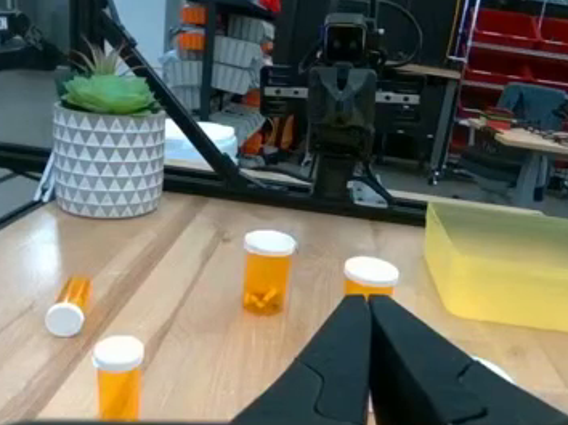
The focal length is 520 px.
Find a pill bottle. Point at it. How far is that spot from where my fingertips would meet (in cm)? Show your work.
Where the fingertips would meet: at (363, 314), depth ≈ 10.9 cm
Pill bottle: at (270, 246), depth ≈ 45.3 cm
Forward = object depth − fingertip depth = 45.3 − 10.9 = 34.4 cm
Right of the fingertips ≈ -4.7 cm
Down from the fingertips ≈ -0.1 cm
Straight-line distance = √(forward² + right² + down²) = √(34.4² + (-4.7)² + (-0.1)²) = 34.7 cm
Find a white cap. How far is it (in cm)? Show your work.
Location: (369, 271)
Edges: (344, 271), (398, 271)
Size in the image = 398 − 344 = 54 px
Actual size ≈ 4.6 cm
Distance = focal length × actual size / size in the image = 520 × 4.6 / 54 = 44.3 cm
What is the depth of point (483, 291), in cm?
49.9
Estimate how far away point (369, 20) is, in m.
0.580
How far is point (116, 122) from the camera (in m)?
0.591
